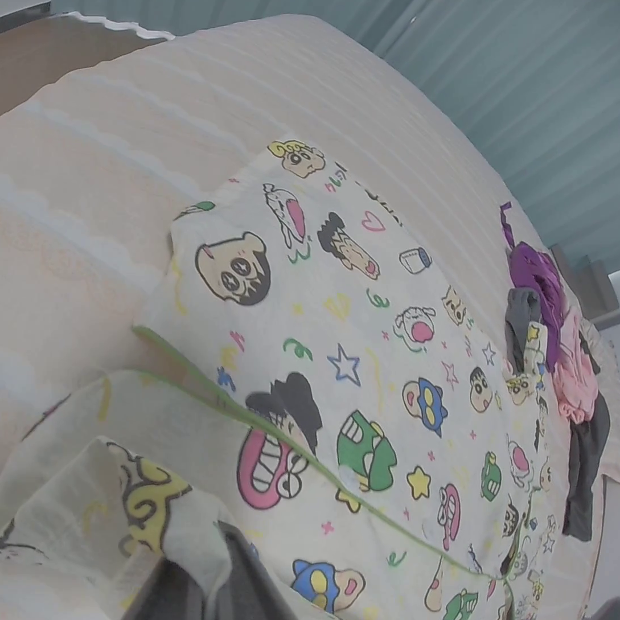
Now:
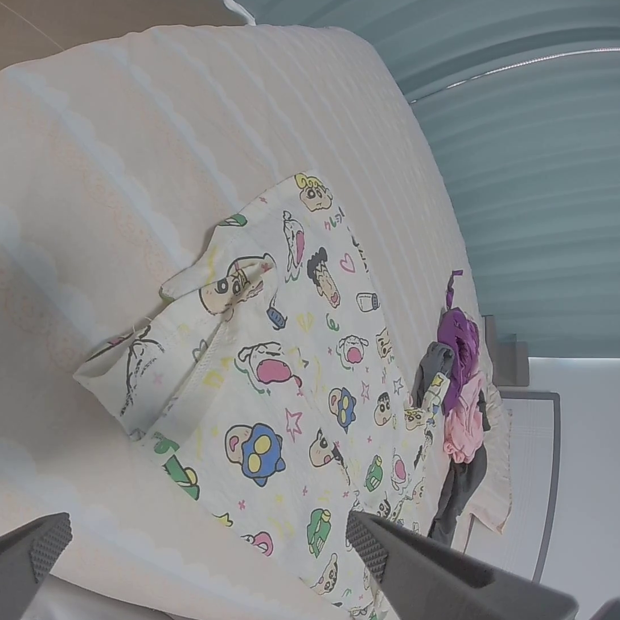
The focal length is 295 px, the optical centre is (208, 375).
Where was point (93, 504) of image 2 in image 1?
[77, 608]
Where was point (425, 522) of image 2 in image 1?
[559, 509]
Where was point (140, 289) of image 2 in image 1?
[88, 327]
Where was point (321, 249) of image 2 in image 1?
[332, 215]
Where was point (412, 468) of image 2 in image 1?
[533, 451]
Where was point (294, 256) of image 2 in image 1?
[291, 229]
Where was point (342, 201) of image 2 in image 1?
[338, 157]
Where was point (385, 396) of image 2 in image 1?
[477, 372]
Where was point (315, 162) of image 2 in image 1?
[292, 129]
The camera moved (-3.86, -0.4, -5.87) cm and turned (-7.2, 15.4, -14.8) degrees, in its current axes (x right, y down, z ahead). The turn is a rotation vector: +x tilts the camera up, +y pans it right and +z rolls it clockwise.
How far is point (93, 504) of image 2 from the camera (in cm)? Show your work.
In image 1: (77, 608)
Lens distortion: too large to triangulate
Depth ≈ 14.7 cm
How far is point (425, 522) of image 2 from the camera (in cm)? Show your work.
In image 1: (559, 509)
Lens distortion: too large to triangulate
Depth ≈ 53.5 cm
